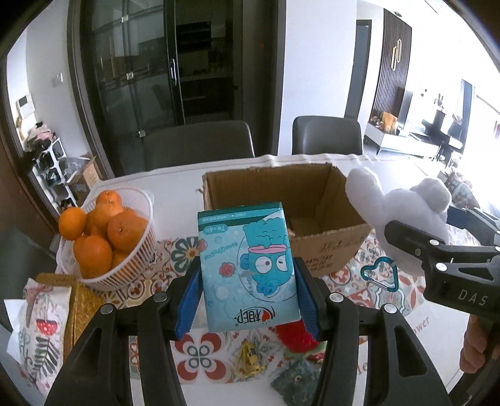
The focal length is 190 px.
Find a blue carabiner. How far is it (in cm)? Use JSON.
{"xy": [380, 276], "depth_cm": 31.9}
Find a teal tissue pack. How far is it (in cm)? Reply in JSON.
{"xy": [248, 269], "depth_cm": 9.9}
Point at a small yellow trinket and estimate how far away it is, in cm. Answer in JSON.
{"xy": [248, 359], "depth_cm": 23.2}
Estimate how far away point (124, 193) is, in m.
0.403
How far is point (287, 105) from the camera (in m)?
1.255
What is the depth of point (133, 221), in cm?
28.7
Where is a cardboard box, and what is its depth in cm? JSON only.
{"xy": [325, 250], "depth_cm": 24.1}
